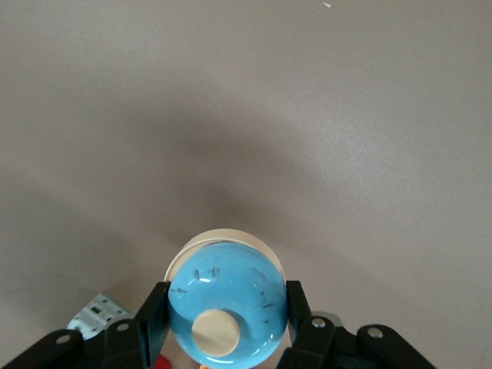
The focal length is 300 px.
Question: Distance from camera: which is greater, the surface at (298, 187) or the bell at (227, 296)?
Answer: the surface at (298, 187)

Question: Let me know the depth of the surface at (319, 323).
Answer: 4.4 inches

Question: Depth of the surface at (458, 107) from the viewer?
Answer: 8.9 inches

Question: the surface at (64, 22) further than 19 inches from cam
Answer: no

